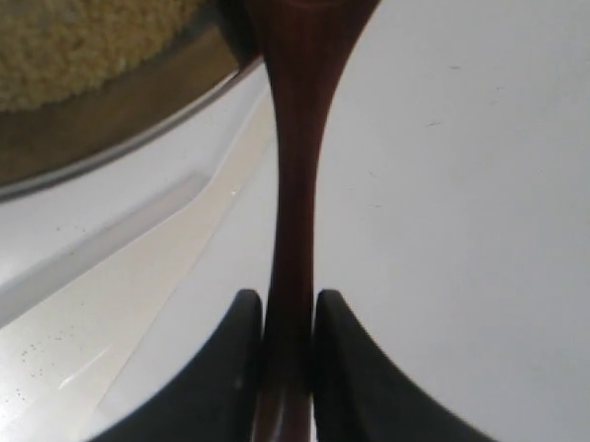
Length of the straight line joining the surface at <143, 394> and the metal bowl at <104, 142>?
[1] 102 centimeters [2] 49 centimeters [3] 11 centimeters [4] 23 centimeters
1
Length of the straight line joining the millet at <64, 27> and the white tray at <471, 175>?
[1] 36 centimeters [2] 21 centimeters
1
Length of the straight line joining the wooden spoon at <295, 196> and the surface at <322, 327>? A rough figure will do.
3 centimeters
Length of the straight line joining the surface at <520, 59> and the surface at <55, 59>?
[1] 33 centimeters [2] 18 centimeters [3] 116 centimeters [4] 62 centimeters
1
